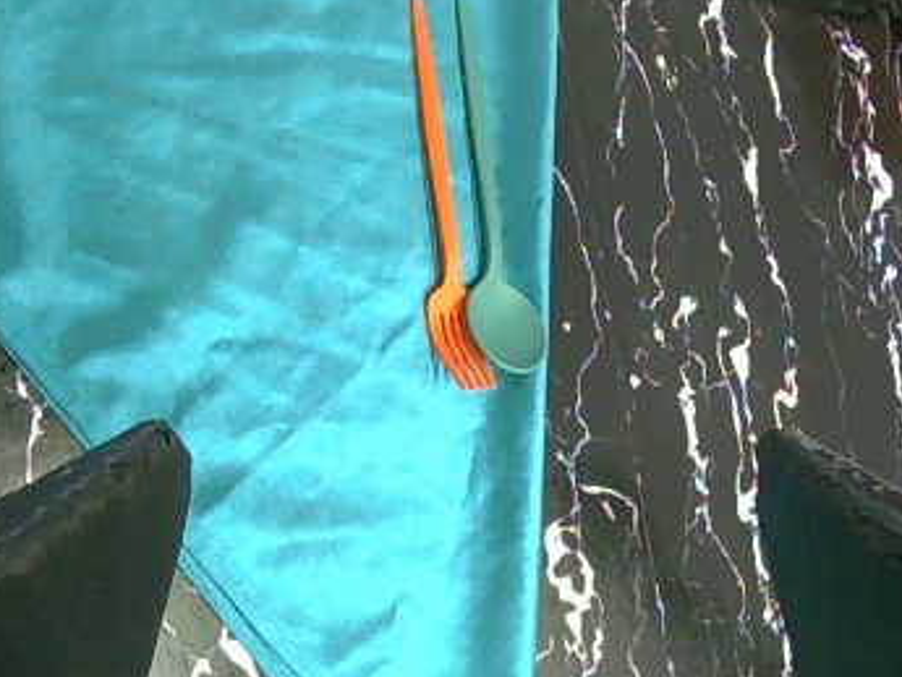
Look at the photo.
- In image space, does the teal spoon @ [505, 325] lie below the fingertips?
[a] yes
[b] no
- b
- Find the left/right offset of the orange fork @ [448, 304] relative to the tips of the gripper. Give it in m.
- left: 0.017 meters
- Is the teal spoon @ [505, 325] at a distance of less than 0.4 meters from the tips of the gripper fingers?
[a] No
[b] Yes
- b
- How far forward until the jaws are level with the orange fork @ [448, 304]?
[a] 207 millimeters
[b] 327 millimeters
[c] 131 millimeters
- a
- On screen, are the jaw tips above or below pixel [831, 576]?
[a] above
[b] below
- a
